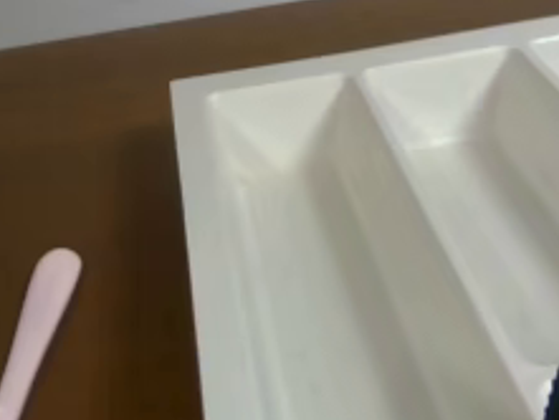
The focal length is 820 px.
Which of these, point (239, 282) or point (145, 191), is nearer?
point (239, 282)

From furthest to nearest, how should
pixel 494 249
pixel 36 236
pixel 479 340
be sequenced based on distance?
pixel 36 236 → pixel 494 249 → pixel 479 340

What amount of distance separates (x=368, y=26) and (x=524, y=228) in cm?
23.2

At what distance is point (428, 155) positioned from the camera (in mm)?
435

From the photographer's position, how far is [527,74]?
1.352ft

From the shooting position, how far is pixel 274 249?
15.20 inches

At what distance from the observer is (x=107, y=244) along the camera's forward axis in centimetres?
40.0

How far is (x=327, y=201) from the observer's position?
16.16 inches

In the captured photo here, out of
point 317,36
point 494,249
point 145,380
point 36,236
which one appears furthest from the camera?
point 317,36

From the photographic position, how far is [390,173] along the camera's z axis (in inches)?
14.57

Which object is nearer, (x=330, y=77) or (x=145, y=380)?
(x=145, y=380)

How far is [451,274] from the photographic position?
0.986 ft

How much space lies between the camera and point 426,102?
43.0 cm

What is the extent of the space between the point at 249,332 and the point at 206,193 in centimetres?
8.1

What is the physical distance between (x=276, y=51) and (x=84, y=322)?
0.261 m

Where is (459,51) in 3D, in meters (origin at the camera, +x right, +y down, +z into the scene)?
(0.088, -0.080, 0.421)

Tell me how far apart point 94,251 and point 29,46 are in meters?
0.272

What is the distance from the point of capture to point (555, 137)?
1.271ft

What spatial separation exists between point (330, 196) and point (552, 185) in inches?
3.95

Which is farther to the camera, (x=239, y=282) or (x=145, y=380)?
(x=145, y=380)

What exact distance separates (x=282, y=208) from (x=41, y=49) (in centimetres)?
28.4

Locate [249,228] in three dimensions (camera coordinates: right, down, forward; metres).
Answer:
(-0.016, 0.008, 0.399)

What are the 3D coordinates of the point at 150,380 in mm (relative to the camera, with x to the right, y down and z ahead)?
(-52, 67, 329)
